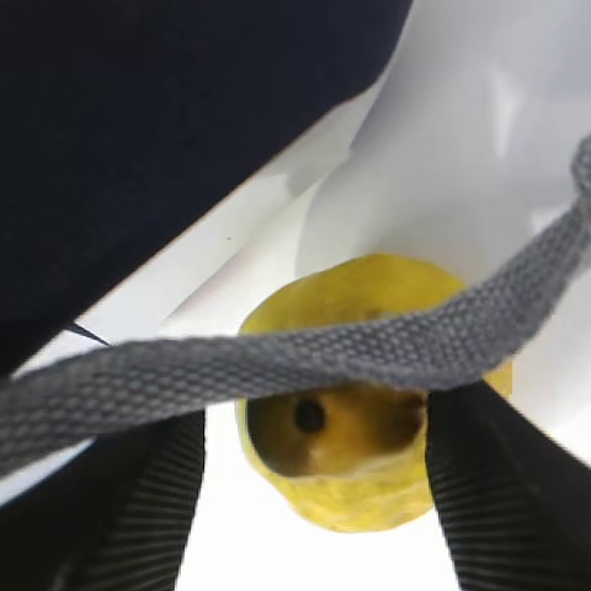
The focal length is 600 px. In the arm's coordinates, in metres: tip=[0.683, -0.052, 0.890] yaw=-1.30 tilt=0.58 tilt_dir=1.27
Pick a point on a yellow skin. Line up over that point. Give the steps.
Yellow skin: at (346, 440)
Spot straight below the gripper: (312, 399)
Gap right in the picture: about 0.009 m
Gap up in the picture: about -0.007 m
Picture right, in the arm's axes = (cos(yaw), sin(yaw)) = (cos(-1.30), sin(-1.30)) = (0.267, -0.964)
Picture up, in the arm's axes = (-sin(yaw), cos(yaw)) = (0.964, 0.267)
Move = gap right * picture right + gap up * picture up = 0.009 * (0.267, -0.964) + (-0.007) * (0.964, 0.267) = (-0.004, -0.011) m
Target = tip + move = (0.683, -0.052) + (-0.004, -0.011) = (0.679, -0.063) m
Length of the move = sqrt((-0.004)^2 + (-0.011)^2) = 0.012 m
Already lined up (within 0.02 m)? 0.012 < 0.02, so yes
